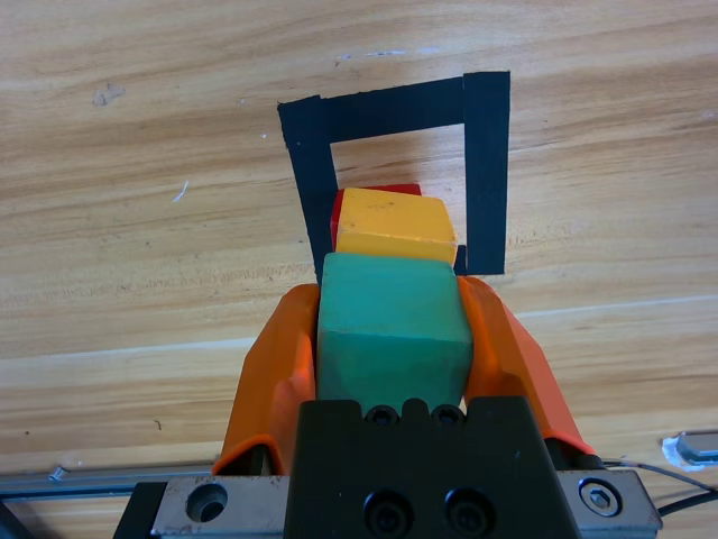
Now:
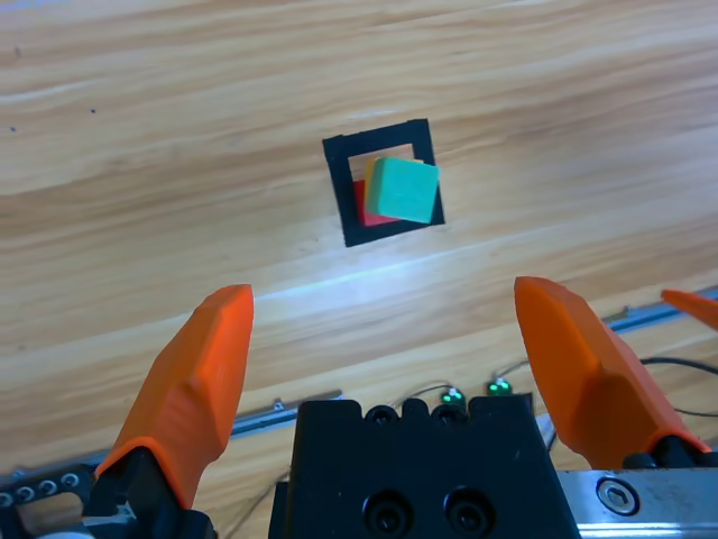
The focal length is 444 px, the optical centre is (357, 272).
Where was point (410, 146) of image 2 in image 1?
[460, 130]
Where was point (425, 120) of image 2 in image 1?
[505, 76]
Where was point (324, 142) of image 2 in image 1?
[282, 109]
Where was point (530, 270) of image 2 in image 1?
[638, 355]
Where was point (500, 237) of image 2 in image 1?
[602, 304]
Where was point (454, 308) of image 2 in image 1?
hidden
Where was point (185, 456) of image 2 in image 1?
on the gripper
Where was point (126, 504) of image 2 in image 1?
on the gripper
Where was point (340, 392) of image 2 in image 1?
hidden
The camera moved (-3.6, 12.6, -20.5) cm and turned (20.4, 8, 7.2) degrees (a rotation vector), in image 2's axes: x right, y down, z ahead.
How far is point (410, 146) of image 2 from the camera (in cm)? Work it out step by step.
Same point in image 1: (460, 130)
Lens distortion: small
Corrected for the turn = (460, 130) rotated by (-20.4, -8, -7.2) degrees = (385, 287)
Parallax in y = 287 − 146 = 141 px
Pixels from centre = 287 − 272 = 15 px
Depth = (focal length × move down − pixels from centre × move ahead) / parallax = (444 × 12.6 − 15 × (-20.5)) / 141 = (5594.4 − (-307.5)) / 141 = 5901.9 / 141 = 41.9 cm
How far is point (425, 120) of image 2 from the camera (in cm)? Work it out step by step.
Same point in image 1: (505, 76)
Lens distortion: small
Corrected for the turn = (505, 76) rotated by (-20.4, -8, -7.2) degrees = (416, 237)
Parallax in y = 237 − 120 = 117 px
Pixels from centre = 237 − 272 = -35 px
Depth = (focal length × move down − pixels from centre × move ahead) / parallax = (444 × 12.6 − (-35) × (-20.5)) / 117 = (5594.4 − 717.5) / 117 = 4876.9 / 117 = 41.7 cm
